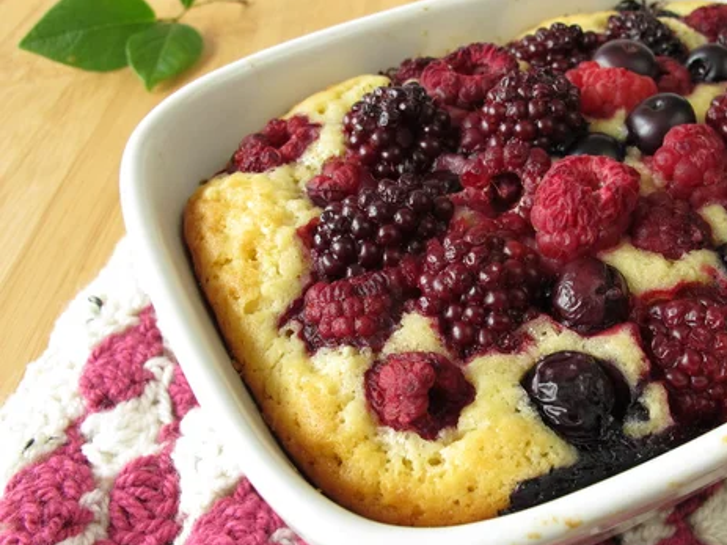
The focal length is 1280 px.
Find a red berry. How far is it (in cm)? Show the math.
Position in the image: (701, 347)
Endpoints: (690, 286), (715, 421)
Size in pixels = √((715 − 690)² + (421 − 286)²) = 137 px
Real size ≈ 2.3 cm
Depth = focal length × real size ÷ size in pixels = 1280 × 2.3 ÷ 137 = 21.5 cm
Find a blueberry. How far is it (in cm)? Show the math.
Position in the image: (573, 395)
Endpoints: (539, 362), (608, 426)
Size in pixels = √((608 − 539)² + (426 − 362)²) = 94 px
Real size ≈ 1.5 cm
Depth = focal length × real size ÷ size in pixels = 1280 × 1.5 ÷ 94 = 20.4 cm
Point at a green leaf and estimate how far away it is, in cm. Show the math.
Position in the image: (164, 52)
Endpoints: (131, 66), (200, 35)
Size in pixels = √((200 − 131)² + (66 − 35)²) = 76 px
Real size ≈ 1.9 cm
Depth = focal length × real size ÷ size in pixels = 1280 × 1.9 ÷ 76 = 32.0 cm
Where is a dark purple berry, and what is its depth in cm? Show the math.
Position in the image: (589, 296)
Endpoints: (553, 286), (627, 307)
Size in pixels = √((627 − 553)² + (307 − 286)²) = 77 px
Real size ≈ 1.3 cm
Depth = focal length × real size ÷ size in pixels = 1280 × 1.3 ÷ 77 = 21.6 cm
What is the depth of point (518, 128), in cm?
23.1
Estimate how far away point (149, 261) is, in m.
0.215
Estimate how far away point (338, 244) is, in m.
0.217
